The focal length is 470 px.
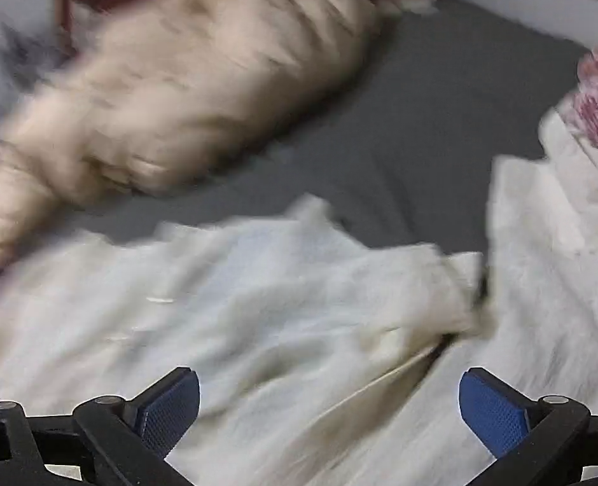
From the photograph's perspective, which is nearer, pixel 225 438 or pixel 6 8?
pixel 225 438

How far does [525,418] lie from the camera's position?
0.091 metres

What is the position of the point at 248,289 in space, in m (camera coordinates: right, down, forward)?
(-0.045, 0.041, 0.426)

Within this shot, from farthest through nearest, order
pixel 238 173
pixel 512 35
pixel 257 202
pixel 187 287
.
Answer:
1. pixel 512 35
2. pixel 238 173
3. pixel 257 202
4. pixel 187 287

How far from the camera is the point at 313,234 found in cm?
47.0

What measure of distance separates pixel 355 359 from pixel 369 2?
109.7 centimetres

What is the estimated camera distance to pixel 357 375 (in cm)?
29.1

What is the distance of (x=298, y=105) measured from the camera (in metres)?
0.771

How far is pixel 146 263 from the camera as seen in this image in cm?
54.5

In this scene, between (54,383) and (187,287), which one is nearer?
(54,383)

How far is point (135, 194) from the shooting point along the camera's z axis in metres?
0.776

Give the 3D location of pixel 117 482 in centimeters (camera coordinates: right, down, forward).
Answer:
(-2.9, 3.7, 6.5)

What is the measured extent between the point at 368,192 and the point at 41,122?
59.1cm

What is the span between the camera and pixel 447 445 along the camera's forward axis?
244mm

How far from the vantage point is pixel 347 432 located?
0.896 ft

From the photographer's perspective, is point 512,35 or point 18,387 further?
point 512,35

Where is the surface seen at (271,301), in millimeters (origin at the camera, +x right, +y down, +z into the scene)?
(-23, 49, 400)

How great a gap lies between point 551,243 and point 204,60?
0.723m

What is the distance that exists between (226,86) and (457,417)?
22.83 inches

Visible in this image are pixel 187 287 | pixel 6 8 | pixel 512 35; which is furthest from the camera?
pixel 6 8

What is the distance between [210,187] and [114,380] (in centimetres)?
34.7

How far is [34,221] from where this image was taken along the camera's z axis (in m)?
0.765

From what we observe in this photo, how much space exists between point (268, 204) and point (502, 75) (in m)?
0.430
